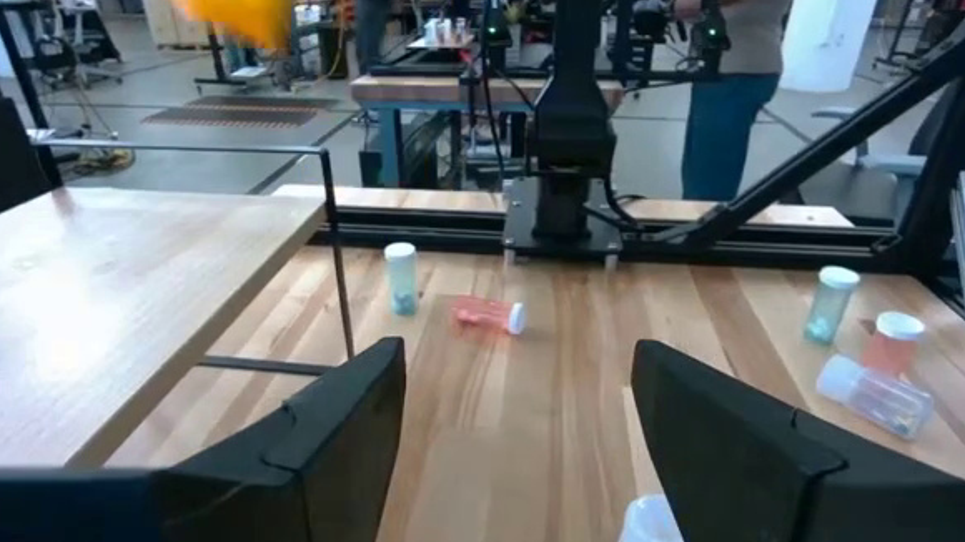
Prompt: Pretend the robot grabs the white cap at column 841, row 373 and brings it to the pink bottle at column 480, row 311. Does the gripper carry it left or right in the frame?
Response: Left.

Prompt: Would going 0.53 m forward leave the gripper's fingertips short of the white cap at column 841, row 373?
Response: No.

